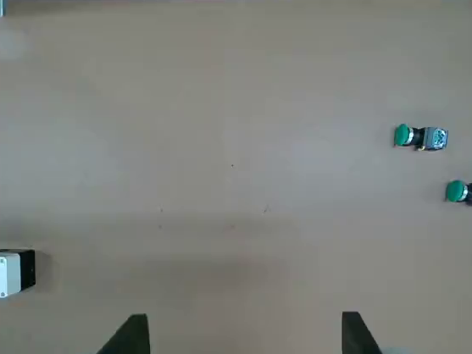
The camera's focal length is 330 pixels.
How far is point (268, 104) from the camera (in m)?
0.579
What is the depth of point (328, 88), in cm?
57.2
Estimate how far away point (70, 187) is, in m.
0.608
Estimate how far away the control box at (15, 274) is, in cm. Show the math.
True size ≈ 7.6 cm
Endpoints: (15, 250), (15, 293)
Size in pixels = 293 - 250 = 43 px
Depth = focal length · true size / size in pixels = 330 · 7.6 / 43 = 58.3 cm
